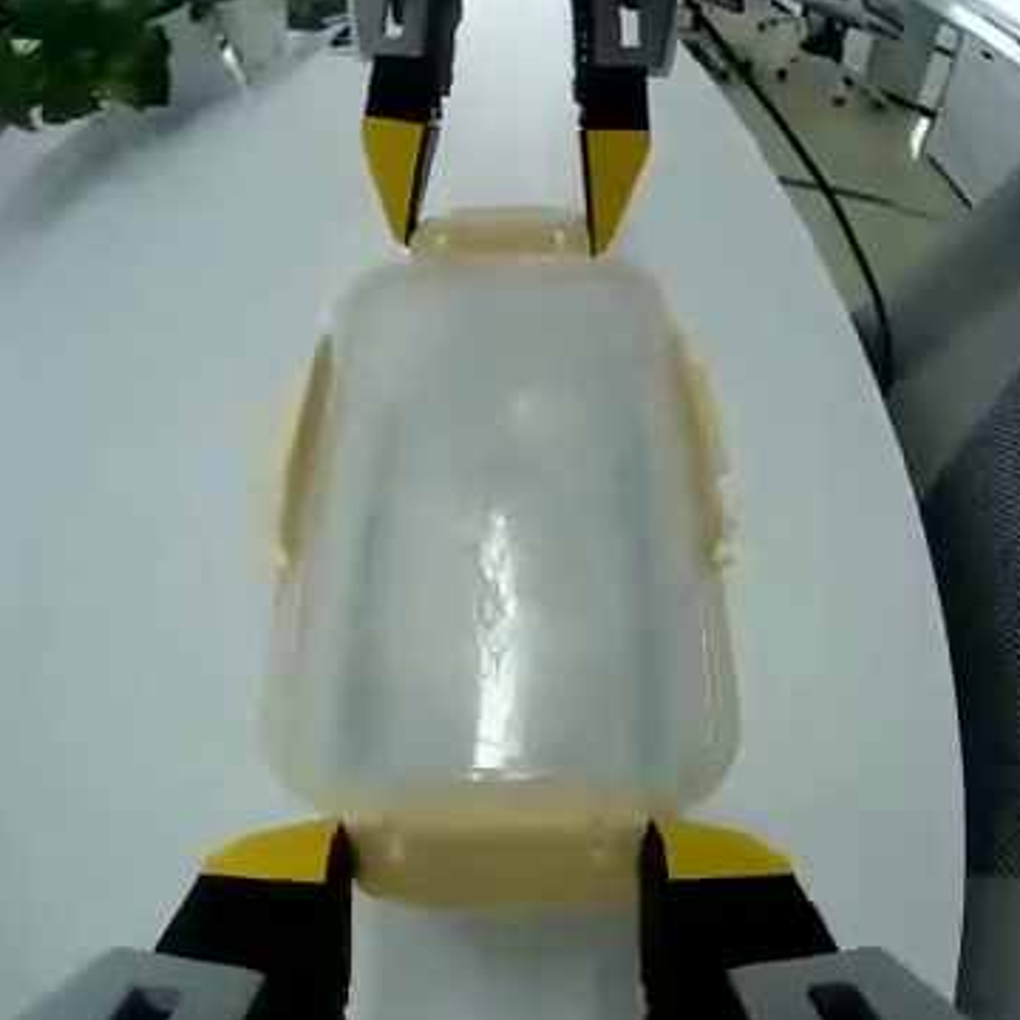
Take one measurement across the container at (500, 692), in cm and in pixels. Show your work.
True size ≈ 15.0 cm
Opposite edges: (284, 556), (721, 556)
Apparent size = 721 − 284 = 437 px
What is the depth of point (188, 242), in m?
0.320
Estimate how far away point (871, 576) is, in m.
0.219
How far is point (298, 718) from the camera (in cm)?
17.8
